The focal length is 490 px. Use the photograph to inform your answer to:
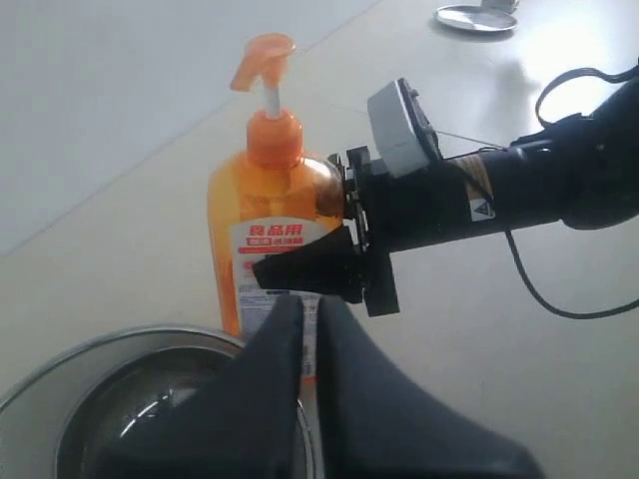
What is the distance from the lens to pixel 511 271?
539mm

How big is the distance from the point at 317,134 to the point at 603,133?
500 millimetres

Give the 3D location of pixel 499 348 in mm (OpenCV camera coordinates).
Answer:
(171, 123, 464)

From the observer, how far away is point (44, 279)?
20.39 inches

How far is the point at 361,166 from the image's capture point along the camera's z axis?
317mm

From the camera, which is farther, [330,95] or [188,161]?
[330,95]

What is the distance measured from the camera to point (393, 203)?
30.2 cm

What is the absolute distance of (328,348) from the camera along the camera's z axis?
88 mm

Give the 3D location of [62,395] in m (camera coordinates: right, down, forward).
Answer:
(-0.175, 0.123, 0.341)

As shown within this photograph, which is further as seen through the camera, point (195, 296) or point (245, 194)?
point (195, 296)

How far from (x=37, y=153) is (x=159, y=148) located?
188 mm

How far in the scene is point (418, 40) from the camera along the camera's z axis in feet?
3.511

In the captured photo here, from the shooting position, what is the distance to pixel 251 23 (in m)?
0.807

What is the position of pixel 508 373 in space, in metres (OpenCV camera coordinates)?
(0.171, 0.140, 0.443)

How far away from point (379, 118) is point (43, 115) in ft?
1.317

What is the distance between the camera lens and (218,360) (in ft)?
1.185

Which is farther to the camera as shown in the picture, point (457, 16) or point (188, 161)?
point (457, 16)

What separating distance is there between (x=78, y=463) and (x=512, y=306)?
1.320 feet

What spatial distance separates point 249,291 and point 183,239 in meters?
0.260

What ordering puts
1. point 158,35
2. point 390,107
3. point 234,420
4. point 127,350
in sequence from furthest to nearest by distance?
1. point 158,35
2. point 127,350
3. point 390,107
4. point 234,420

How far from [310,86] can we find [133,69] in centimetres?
34.3

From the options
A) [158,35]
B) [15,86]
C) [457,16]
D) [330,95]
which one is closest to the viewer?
[15,86]

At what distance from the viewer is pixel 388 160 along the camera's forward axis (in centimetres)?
29.0
